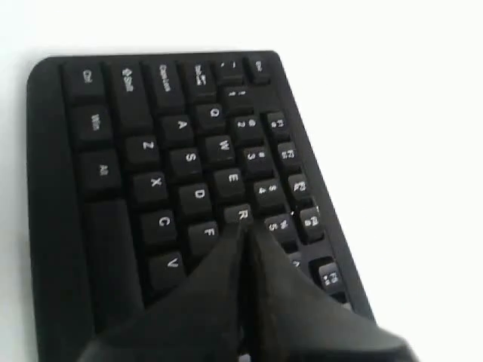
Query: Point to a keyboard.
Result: [152, 151]
